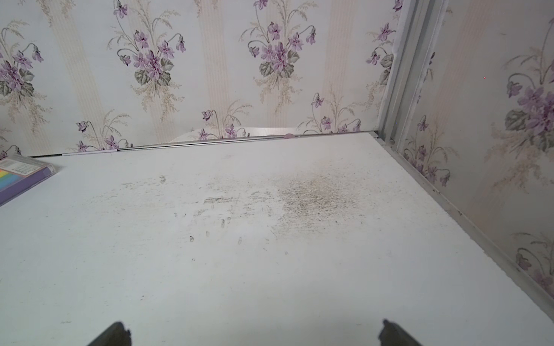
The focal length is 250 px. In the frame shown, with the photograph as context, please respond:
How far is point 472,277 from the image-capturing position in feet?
0.842

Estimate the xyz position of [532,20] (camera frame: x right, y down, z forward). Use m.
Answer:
(0.271, -0.151, 0.324)

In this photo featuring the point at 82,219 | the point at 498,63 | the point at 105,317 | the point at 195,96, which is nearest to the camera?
the point at 105,317

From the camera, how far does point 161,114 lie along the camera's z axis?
1.536 ft

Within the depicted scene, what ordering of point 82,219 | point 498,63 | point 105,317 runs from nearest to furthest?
point 105,317
point 82,219
point 498,63

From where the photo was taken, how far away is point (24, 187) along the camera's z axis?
1.079 ft

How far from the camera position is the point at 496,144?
0.361 m

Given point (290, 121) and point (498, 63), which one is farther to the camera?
point (290, 121)

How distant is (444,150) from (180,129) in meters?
0.457

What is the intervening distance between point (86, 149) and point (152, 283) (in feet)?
1.240

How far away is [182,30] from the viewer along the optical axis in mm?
417

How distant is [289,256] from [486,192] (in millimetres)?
290

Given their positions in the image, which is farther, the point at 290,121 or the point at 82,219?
the point at 290,121

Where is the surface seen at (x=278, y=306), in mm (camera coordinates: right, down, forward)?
(1, 109, 216)

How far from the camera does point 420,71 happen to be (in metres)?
0.479

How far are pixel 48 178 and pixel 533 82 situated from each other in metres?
0.645

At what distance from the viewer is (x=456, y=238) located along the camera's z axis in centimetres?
29.6

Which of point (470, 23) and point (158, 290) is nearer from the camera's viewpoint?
point (158, 290)

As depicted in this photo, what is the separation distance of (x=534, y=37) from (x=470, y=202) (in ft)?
0.630

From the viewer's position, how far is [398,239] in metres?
0.290

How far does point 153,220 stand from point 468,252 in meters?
0.347

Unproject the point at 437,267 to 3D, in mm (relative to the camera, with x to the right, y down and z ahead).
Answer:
(154, 87, 264)

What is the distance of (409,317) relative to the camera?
0.717ft
